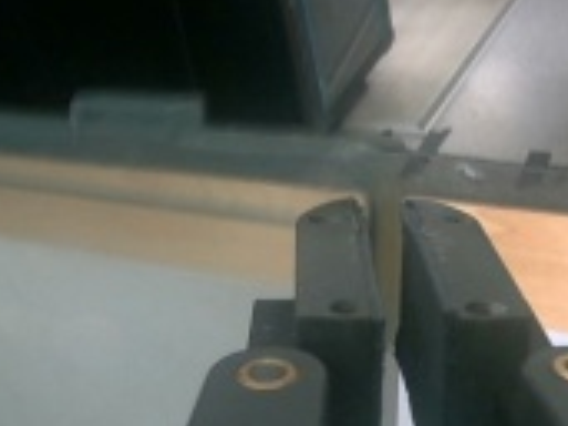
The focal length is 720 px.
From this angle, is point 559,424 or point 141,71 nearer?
point 559,424

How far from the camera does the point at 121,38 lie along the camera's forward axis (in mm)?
1277

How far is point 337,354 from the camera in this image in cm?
7.6

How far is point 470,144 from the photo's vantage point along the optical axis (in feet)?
5.46

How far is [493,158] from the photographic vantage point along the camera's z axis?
1.59 metres

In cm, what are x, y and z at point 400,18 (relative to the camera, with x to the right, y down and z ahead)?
(37.3, -61.4, 233.9)

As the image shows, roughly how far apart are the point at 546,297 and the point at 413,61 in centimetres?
182.3

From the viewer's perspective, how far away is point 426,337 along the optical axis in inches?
3.35

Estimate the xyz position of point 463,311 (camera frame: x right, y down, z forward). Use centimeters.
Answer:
(2.0, 1.1, 7.7)

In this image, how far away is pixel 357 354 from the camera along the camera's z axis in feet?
0.25

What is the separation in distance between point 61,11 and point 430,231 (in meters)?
1.23

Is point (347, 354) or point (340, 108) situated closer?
point (347, 354)

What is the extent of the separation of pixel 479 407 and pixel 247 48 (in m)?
1.36

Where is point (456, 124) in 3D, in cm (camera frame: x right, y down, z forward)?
(41.7, -21.0, 174.0)

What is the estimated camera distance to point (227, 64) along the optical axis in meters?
1.40

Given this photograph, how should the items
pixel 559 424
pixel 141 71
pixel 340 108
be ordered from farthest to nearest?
pixel 340 108
pixel 141 71
pixel 559 424

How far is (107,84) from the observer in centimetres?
130.7

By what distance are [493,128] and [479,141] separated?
61mm

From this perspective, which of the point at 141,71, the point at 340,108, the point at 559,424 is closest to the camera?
the point at 559,424

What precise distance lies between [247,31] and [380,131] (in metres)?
0.53

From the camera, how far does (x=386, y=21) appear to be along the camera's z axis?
209.1 centimetres
